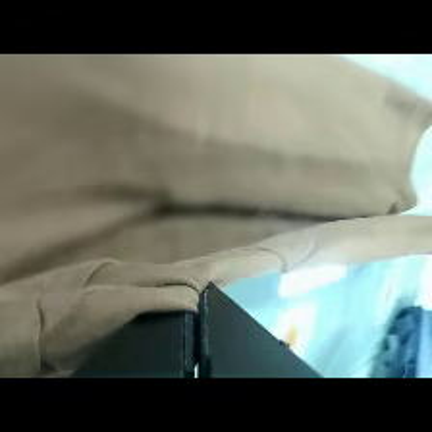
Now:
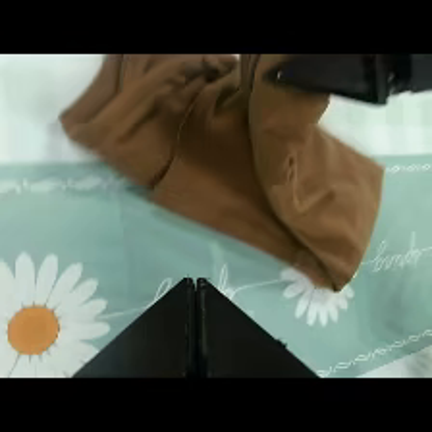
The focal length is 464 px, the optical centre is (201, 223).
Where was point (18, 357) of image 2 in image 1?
out of view
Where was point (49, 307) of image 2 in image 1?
out of view
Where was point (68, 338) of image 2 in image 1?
out of view
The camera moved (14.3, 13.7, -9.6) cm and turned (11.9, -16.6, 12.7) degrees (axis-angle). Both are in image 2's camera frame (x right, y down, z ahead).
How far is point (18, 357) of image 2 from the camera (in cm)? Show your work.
Same point in image 1: out of view, so can't triangulate
Depth by eye ≈ 34.2 cm
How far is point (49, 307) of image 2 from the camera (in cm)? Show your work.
Same point in image 1: out of view, so can't triangulate
Depth by eye ≈ 35.7 cm
